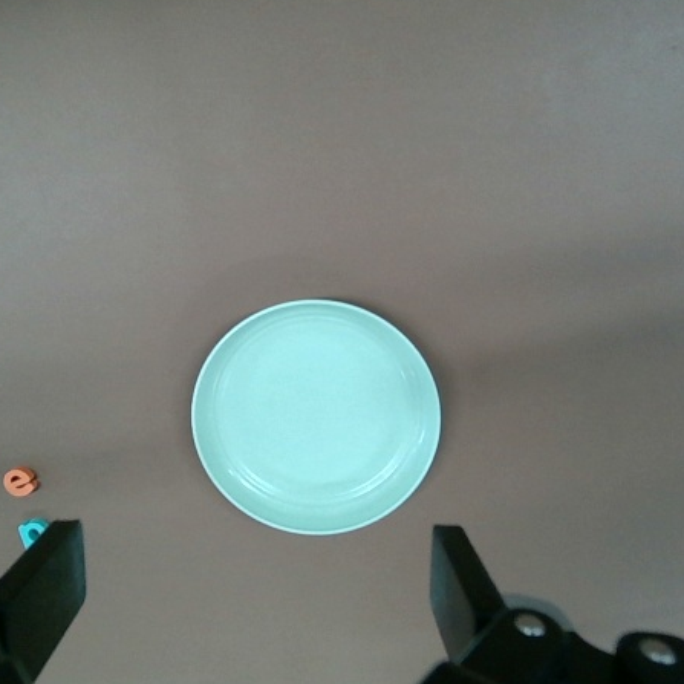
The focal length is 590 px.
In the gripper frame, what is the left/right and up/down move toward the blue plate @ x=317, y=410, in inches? It's 1.0 inches right and 2.0 inches down in the gripper's frame.
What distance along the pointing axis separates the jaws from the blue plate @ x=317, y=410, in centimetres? Around 32.2 centimetres forward.
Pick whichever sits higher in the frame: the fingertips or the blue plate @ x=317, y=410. In the frame, the blue plate @ x=317, y=410 appears higher than the fingertips.
